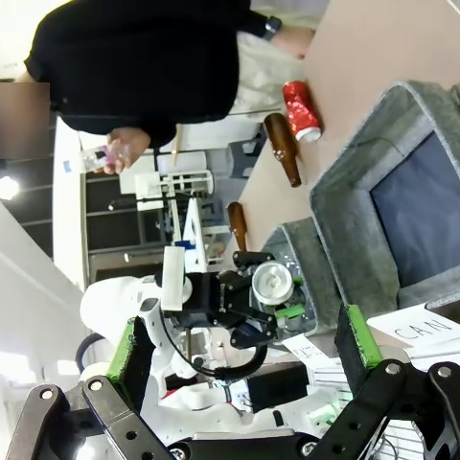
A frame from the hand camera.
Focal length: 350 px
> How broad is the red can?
approx. 5.5 cm
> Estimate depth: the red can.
approx. 65.3 cm
